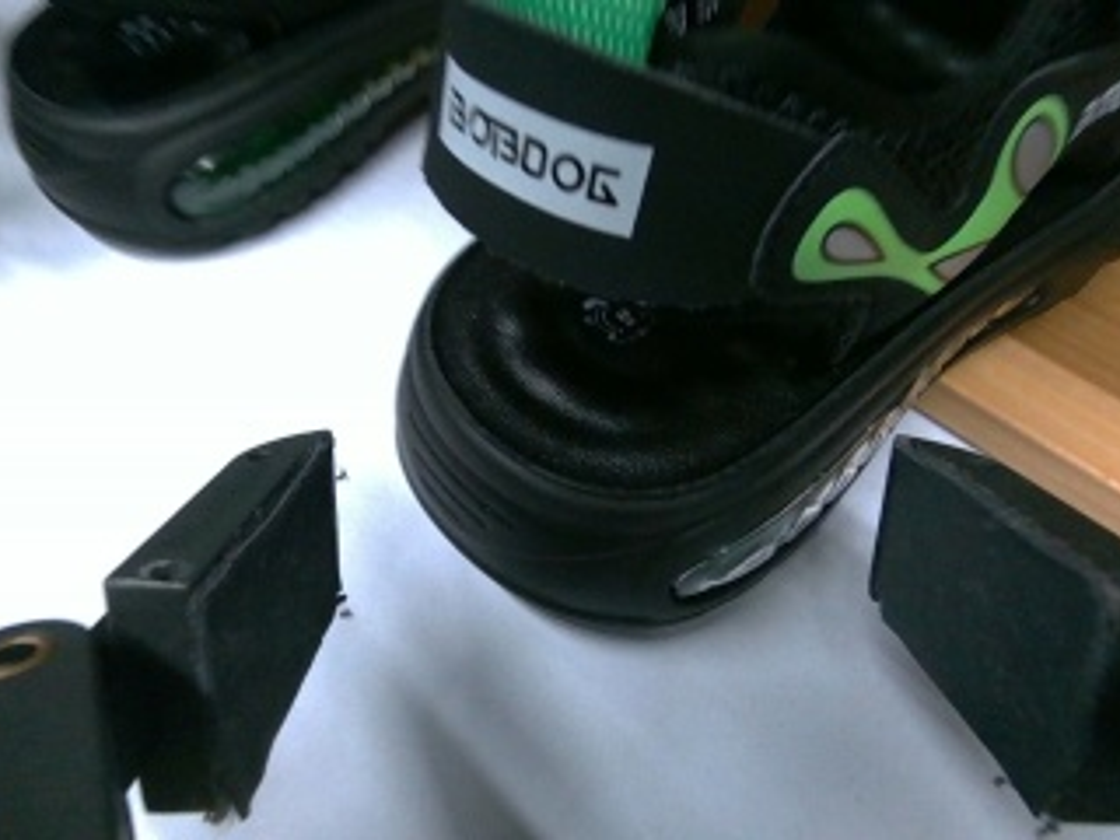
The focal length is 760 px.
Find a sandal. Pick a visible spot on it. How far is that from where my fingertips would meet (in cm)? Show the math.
Where the fingertips would meet: at (590, 478), depth ≈ 11.2 cm
Sandal: at (201, 113), depth ≈ 15.2 cm
Forward = object depth - fingertip depth = 15.2 - 11.2 = 4.0 cm
Right of the fingertips ≈ -7.5 cm
Down from the fingertips ≈ -7.1 cm
Distance = √(forward² + right² + down²) = √(4.0² + (-7.5)² + (-7.1)²) = 11.1 cm
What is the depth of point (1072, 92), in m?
0.097
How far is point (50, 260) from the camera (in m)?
0.169
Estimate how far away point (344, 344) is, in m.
0.155
